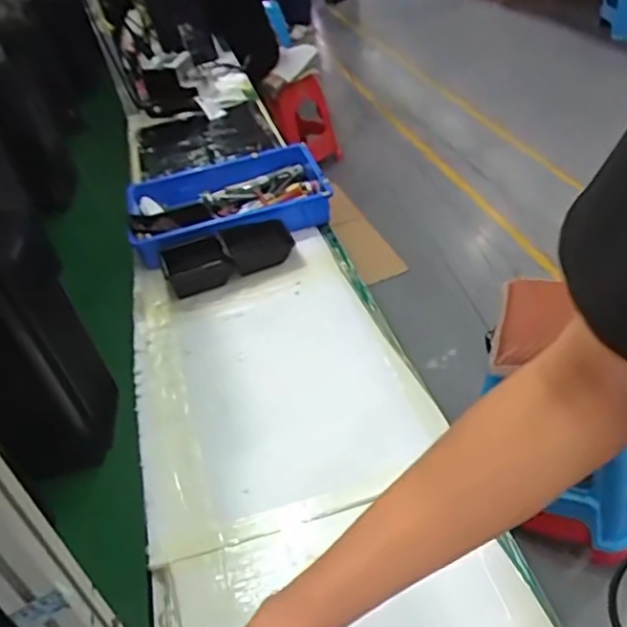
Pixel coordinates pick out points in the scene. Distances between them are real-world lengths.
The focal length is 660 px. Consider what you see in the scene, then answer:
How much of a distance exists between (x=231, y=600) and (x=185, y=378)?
1.350 feet

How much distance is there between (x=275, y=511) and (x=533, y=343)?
0.681 metres

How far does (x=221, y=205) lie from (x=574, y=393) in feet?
3.993

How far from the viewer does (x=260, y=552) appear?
82.3 centimetres

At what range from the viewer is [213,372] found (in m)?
1.103

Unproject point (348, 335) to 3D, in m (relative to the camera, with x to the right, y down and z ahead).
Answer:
(0.059, 0.037, 1.113)

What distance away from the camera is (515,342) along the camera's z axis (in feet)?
4.305

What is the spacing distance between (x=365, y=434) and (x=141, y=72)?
1.623 metres

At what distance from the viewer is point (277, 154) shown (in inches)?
61.41

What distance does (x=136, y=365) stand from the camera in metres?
1.142

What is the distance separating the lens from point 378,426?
0.981 m

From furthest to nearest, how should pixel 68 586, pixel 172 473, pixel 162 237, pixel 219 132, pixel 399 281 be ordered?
pixel 399 281 → pixel 219 132 → pixel 162 237 → pixel 172 473 → pixel 68 586

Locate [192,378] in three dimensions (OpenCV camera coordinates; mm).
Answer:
(-202, 109, 1092)

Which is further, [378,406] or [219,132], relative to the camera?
[219,132]

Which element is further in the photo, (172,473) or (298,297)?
(298,297)

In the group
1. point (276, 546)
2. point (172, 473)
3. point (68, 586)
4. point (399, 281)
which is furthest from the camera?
point (399, 281)

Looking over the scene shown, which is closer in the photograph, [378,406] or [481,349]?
[378,406]

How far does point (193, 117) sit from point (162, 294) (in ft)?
3.225

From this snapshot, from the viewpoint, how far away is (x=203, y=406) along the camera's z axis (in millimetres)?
1049

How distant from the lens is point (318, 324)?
1.168m

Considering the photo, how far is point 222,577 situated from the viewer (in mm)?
800

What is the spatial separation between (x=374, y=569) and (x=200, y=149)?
166.3 centimetres

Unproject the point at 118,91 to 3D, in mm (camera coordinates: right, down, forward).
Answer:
(-594, -679, 2002)
